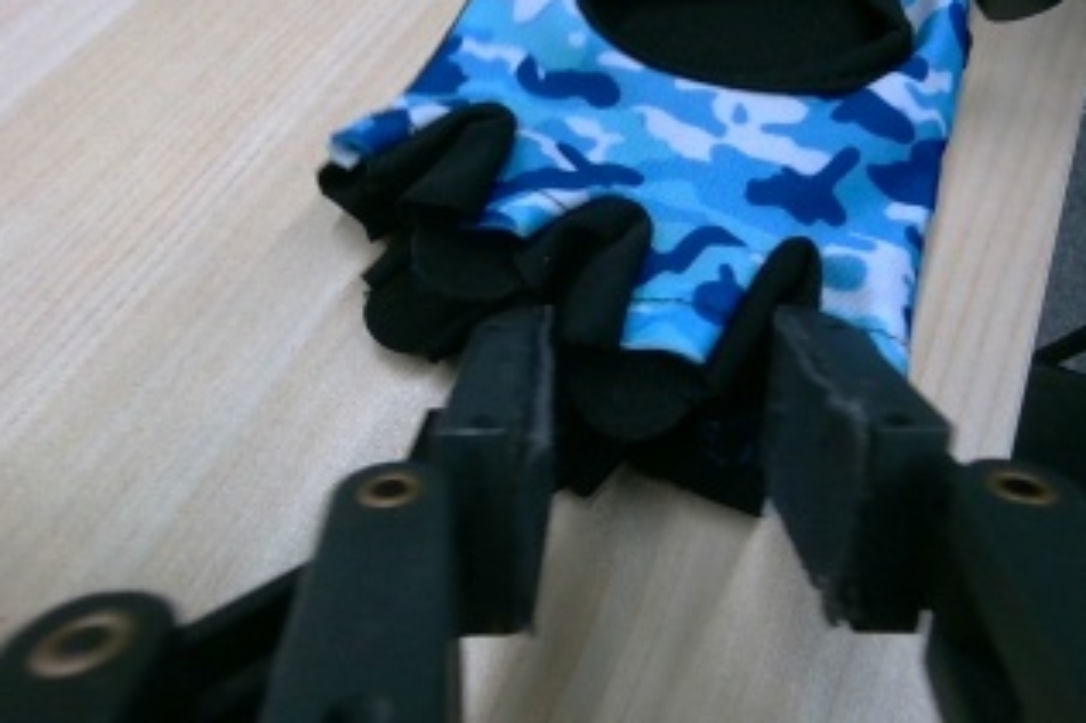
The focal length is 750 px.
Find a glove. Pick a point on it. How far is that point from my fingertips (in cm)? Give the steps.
Where the fingertips would meet: at (663, 361), depth ≈ 11.4 cm
Glove: at (645, 162), depth ≈ 12.8 cm
Ahead = object depth − fingertip depth = 12.8 − 11.4 = 1.4 cm
Right of the fingertips ≈ -0.2 cm
Down from the fingertips ≈ -3.3 cm
Distance = √(ahead² + right² + down²) = √(1.4² + (-0.2)² + (-3.3)²) = 3.6 cm
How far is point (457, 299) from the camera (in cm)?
10.1
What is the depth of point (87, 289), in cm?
12.5
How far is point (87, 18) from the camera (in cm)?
15.6
